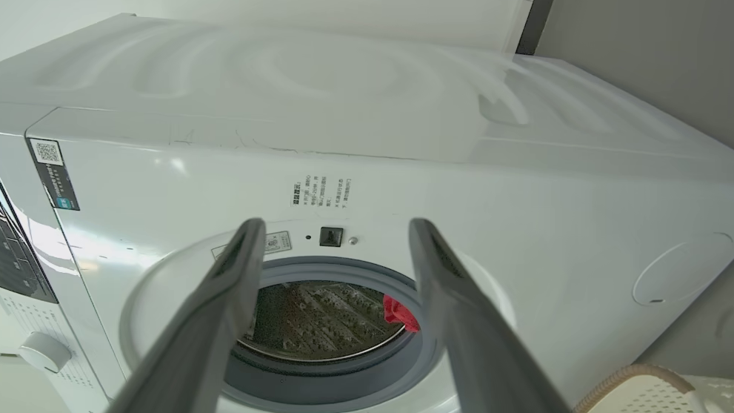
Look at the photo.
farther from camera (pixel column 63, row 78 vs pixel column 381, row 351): pixel column 381, row 351
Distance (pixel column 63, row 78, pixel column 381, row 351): 57.2 centimetres
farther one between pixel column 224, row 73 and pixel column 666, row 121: pixel column 666, row 121
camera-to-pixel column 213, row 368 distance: 7.2 centimetres
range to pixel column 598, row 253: 39.1 centimetres
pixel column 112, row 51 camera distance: 41.6 centimetres
